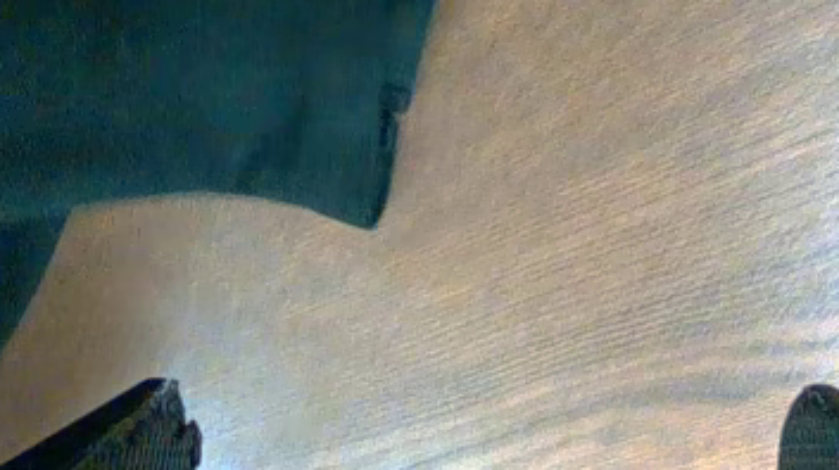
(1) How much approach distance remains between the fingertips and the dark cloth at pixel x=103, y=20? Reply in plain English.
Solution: Approximately 16.8 centimetres.
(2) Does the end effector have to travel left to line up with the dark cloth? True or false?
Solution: True.
